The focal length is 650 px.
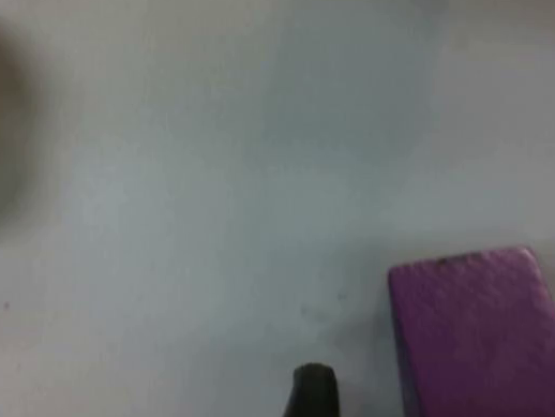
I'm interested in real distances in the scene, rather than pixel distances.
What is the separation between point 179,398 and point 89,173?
0.050 m

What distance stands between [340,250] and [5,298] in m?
0.066

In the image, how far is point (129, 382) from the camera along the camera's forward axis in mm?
133

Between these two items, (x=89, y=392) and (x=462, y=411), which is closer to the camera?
(x=462, y=411)

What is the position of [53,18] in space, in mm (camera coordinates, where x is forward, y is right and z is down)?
(117, -39, -33)

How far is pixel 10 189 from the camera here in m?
0.123

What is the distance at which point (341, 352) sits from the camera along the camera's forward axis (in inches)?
5.29

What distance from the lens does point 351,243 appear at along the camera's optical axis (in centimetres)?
12.9

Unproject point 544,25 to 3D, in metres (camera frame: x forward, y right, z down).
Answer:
(0.122, 0.049, -0.033)

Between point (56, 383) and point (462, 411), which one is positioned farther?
point (56, 383)

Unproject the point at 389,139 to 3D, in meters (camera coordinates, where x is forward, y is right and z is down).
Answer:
(0.125, 0.021, -0.013)

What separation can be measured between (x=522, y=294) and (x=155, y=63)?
8.0cm

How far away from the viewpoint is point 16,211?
124mm

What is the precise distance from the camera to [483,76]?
123 mm

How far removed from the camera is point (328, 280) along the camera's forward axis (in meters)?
0.131

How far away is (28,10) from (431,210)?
82 millimetres

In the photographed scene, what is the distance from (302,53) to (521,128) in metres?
0.044

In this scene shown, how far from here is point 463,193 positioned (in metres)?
0.128

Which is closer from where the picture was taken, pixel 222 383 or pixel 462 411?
pixel 462 411

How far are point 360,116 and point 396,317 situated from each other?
3.9 cm

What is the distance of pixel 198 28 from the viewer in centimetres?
11.8
